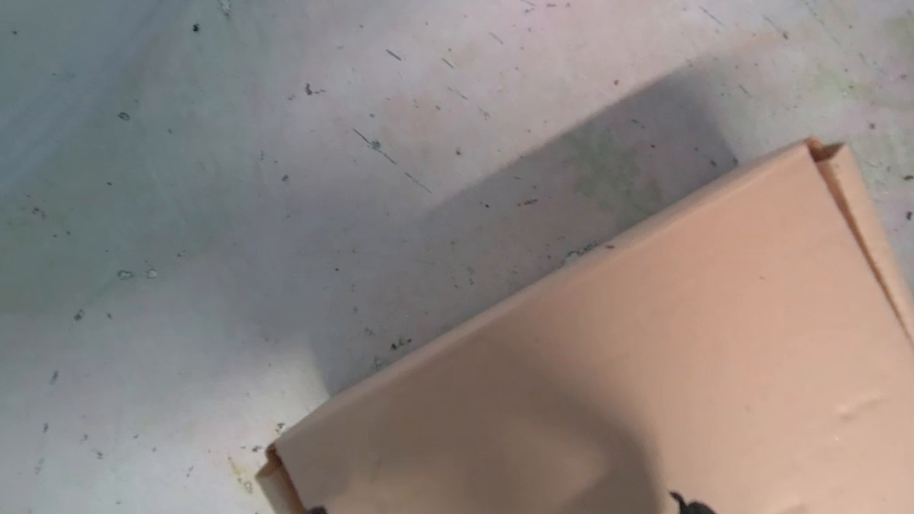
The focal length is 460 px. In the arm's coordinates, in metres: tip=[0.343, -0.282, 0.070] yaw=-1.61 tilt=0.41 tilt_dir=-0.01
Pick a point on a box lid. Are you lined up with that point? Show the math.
Box lid: at (646, 366)
Where the gripper would land: (506, 503)
Offset right in the picture: about 0.031 m
Offset up in the picture: about 0.027 m
Picture right, in the arm's axes = (cos(yaw), sin(yaw)) = (cos(-1.61), sin(-1.61)) = (-0.039, -0.999)
Picture up, in the arm's axes = (-sin(yaw), cos(yaw)) = (0.999, -0.039)
Move = offset right * picture right + offset up * picture up = 0.031 * (-0.039, -0.999) + 0.027 * (0.999, -0.039) = (0.026, -0.032) m
Goal = tip + move = (0.343, -0.282) + (0.026, -0.032) = (0.369, -0.314) m
Distance to move = sqrt(0.026^2 + (-0.032)^2) = 0.041 m
Lined up (within 0.02 m)? 0.041 >= 0.02, so no
